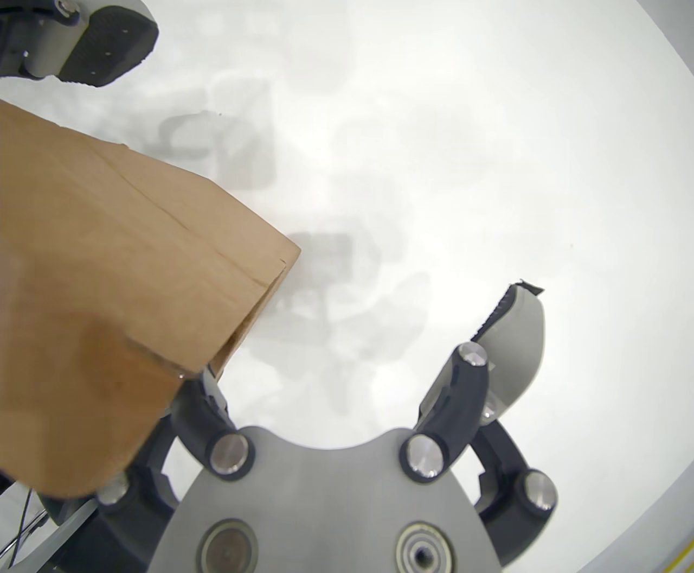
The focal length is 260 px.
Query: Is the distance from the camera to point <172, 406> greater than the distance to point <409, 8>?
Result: no
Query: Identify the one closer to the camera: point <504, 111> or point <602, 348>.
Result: point <504, 111>
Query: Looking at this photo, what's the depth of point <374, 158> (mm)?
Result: 182 mm
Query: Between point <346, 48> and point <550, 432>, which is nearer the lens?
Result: point <346, 48>
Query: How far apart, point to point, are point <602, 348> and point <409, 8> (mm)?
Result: 316 mm
